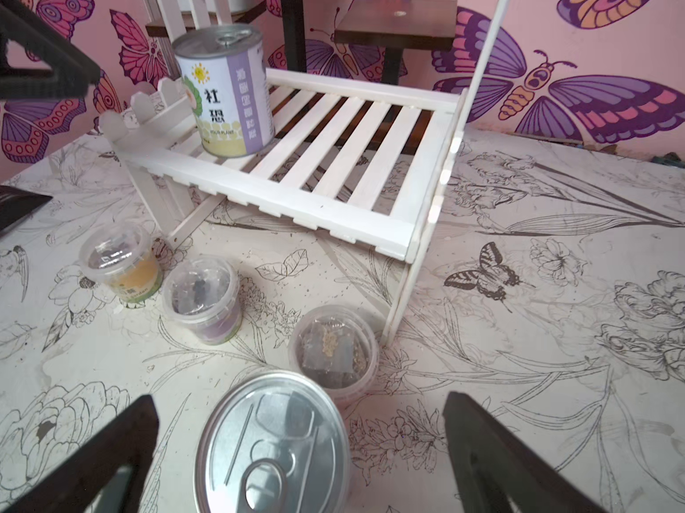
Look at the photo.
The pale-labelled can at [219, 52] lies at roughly 8.8 inches from the camera.
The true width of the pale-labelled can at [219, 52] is 2.6 inches.
